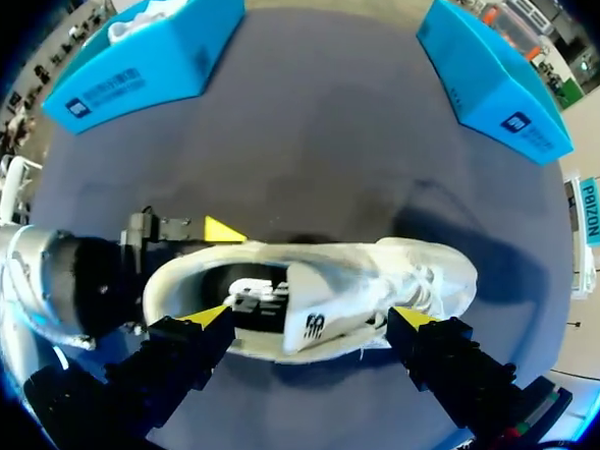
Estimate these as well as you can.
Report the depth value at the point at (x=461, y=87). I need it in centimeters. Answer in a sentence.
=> The point at (x=461, y=87) lies at roughly 22.4 cm from the camera.
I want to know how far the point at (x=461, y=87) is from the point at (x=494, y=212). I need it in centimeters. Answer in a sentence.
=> Taking depth into account, the point at (x=461, y=87) and the point at (x=494, y=212) are 21.7 cm apart.
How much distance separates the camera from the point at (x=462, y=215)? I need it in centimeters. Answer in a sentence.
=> Looking through the camera, the point at (x=462, y=215) is about 23.0 cm away.
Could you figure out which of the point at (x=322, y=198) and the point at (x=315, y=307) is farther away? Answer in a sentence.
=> Between the point at (x=322, y=198) and the point at (x=315, y=307), the more distant from the lens is the point at (x=322, y=198).
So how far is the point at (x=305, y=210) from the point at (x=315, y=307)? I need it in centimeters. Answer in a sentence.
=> The actual distance between the point at (x=305, y=210) and the point at (x=315, y=307) is close to 13.1 cm.
